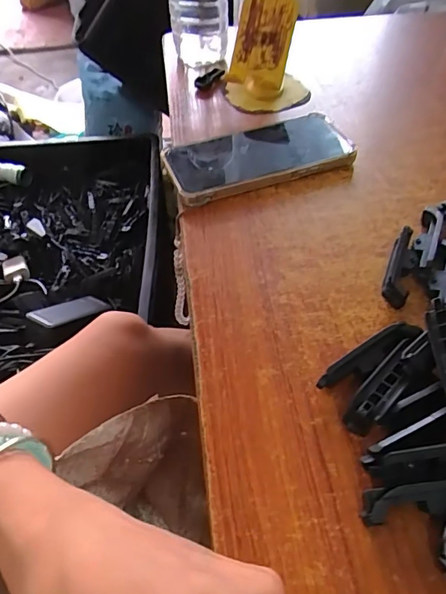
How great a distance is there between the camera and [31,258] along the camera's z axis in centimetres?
85.8

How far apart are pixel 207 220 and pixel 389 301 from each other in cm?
16.4

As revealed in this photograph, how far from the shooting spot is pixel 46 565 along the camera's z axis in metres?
0.149

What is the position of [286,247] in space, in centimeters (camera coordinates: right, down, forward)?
(5.0, -4.0, 37.0)

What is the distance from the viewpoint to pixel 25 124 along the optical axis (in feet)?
4.002

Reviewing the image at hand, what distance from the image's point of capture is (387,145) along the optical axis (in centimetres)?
47.0

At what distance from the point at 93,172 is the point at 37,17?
74.76 inches

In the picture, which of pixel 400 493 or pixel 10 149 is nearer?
pixel 400 493

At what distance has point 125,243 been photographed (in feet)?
2.883

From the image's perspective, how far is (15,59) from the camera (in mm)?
2119

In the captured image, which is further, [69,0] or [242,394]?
[69,0]

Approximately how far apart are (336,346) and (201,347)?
89mm

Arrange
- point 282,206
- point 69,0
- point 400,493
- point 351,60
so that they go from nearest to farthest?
point 400,493
point 282,206
point 351,60
point 69,0

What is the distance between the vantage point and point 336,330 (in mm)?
314

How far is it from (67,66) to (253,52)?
175.9 centimetres

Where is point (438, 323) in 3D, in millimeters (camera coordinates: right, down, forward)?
(126, 15, 273)

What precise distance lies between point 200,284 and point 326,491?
16.5 centimetres

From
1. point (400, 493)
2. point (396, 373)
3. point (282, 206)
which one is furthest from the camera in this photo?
point (282, 206)

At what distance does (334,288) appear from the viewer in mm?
340

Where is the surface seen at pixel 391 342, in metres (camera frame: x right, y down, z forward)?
(0.105, 0.028, 0.290)

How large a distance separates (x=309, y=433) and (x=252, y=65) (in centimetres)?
38.8

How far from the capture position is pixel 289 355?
0.302 meters

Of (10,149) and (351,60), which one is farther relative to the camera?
(10,149)
